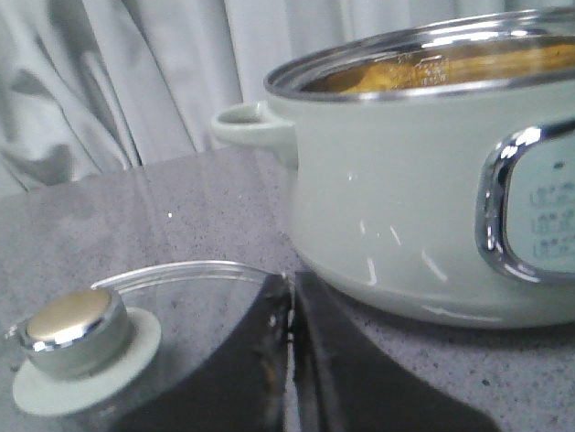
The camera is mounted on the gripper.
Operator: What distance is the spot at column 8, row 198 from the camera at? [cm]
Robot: Around 63 cm.
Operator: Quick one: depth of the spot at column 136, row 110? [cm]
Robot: Around 60 cm.
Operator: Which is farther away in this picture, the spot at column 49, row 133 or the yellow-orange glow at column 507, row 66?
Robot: The spot at column 49, row 133.
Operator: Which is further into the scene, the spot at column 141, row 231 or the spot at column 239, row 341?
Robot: The spot at column 141, row 231.
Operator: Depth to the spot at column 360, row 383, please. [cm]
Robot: Around 7 cm.
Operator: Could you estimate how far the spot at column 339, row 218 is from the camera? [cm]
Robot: Around 23 cm.
